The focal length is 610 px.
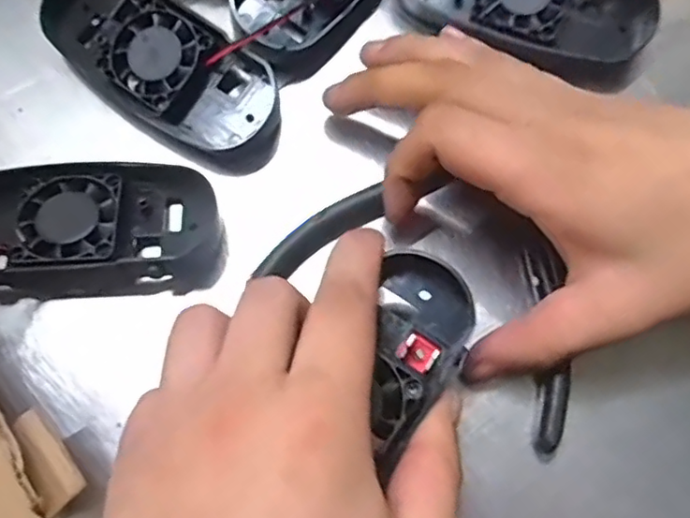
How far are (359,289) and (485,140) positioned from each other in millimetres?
70

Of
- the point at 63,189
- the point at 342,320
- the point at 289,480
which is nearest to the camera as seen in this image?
the point at 289,480

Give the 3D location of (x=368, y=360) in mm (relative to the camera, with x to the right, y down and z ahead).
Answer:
(7, 30, 184)

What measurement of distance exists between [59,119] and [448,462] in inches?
11.14

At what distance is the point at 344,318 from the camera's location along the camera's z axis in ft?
0.613

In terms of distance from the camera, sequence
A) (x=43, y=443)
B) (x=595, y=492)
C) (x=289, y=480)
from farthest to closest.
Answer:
(x=595, y=492), (x=43, y=443), (x=289, y=480)

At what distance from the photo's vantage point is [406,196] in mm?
234

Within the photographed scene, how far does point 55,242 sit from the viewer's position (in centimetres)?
23.4

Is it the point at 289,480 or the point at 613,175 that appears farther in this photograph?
the point at 613,175

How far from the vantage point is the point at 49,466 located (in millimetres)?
205

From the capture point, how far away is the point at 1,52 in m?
0.322

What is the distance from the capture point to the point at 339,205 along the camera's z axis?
245mm

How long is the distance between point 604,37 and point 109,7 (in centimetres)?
22.9

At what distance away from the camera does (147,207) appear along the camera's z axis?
250 mm

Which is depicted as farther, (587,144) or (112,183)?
(112,183)

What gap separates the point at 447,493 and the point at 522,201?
99 millimetres

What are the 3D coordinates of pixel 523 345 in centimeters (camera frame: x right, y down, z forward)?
(6.5, 3.1, 22.1)

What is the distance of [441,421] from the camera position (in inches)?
7.90

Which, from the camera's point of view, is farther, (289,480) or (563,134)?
(563,134)

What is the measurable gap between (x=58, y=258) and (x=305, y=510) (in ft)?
0.462

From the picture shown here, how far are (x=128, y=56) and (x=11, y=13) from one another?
0.111 metres

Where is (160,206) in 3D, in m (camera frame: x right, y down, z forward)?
(-0.076, -0.022, 0.252)

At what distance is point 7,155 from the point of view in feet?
1.065
